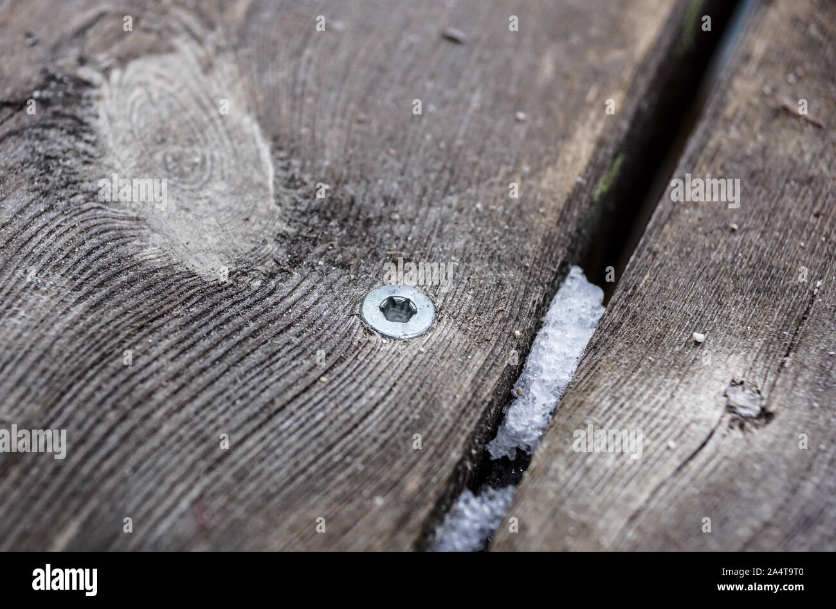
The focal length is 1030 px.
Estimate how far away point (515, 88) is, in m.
0.21
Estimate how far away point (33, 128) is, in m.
0.18
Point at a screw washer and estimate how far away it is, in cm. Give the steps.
Location: (398, 326)
Endpoints: (360, 307), (435, 316)
Apparent size = sqrt((435 - 360)**2 + (316 - 307)**2) = 76 px
Real size ~ 1.2 cm
Depth = focal length * real size / apparent size = 1030 * 1.2 / 76 = 16.3 cm
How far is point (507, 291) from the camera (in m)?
0.17
